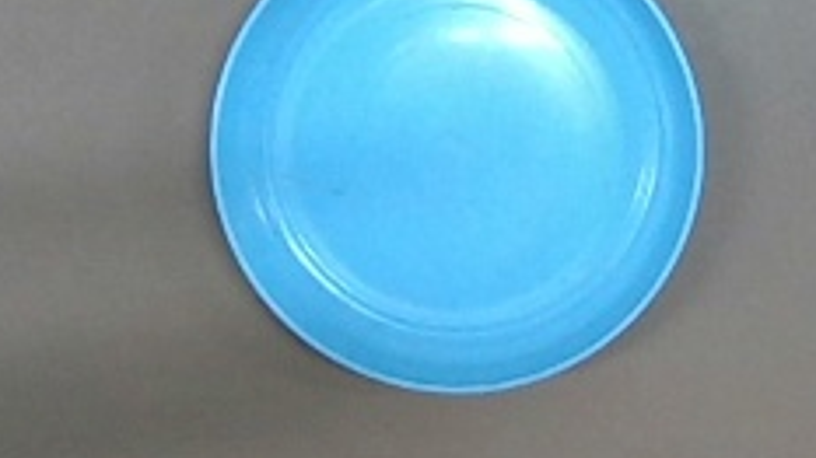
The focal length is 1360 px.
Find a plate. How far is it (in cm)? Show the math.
Position in the image: (460, 127)
Endpoints: (211, 148), (702, 148)
Span in pixels = 702 − 211 = 491 px
True span ≈ 19.7 cm
Distance from the camera = focal length × true span ÷ span in pixels = 1360 × 19.7 ÷ 491 = 54.6 cm
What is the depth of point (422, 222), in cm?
56.0
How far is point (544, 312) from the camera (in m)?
0.559
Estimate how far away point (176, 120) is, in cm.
56.9
